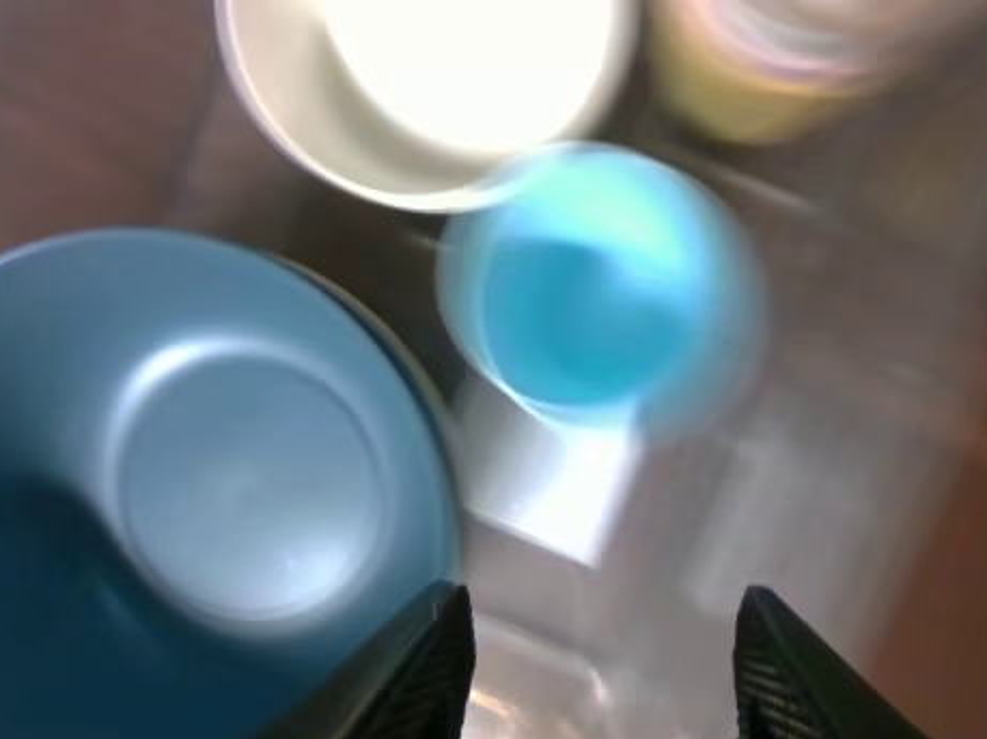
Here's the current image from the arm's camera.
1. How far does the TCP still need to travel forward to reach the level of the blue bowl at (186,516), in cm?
14.0 centimetres
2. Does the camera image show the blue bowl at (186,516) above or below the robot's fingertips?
Above
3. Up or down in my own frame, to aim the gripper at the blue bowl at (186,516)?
Down
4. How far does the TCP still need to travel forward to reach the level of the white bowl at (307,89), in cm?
17.5 centimetres
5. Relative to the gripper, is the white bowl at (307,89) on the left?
Yes
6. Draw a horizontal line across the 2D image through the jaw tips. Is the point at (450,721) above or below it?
Below
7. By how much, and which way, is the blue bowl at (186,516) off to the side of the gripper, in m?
Left 0.151 metres
